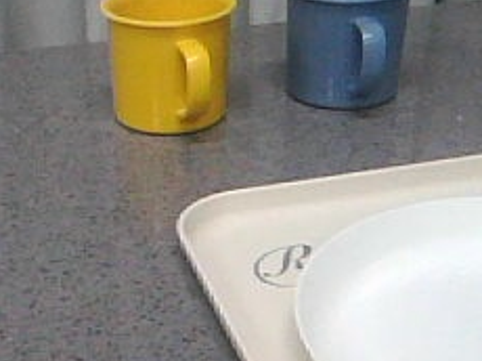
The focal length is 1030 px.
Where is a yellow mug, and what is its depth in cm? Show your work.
Location: (168, 26)
Opposite edges: (112, 57), (227, 57)
Apparent span = 227 - 112 = 115 px
True span: about 6.6 cm
Distance from the camera = focal length * true span / apparent span = 1030 * 6.6 / 115 = 59.1 cm
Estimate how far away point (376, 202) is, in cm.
49.8
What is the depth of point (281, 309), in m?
0.424
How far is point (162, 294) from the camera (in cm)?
44.0
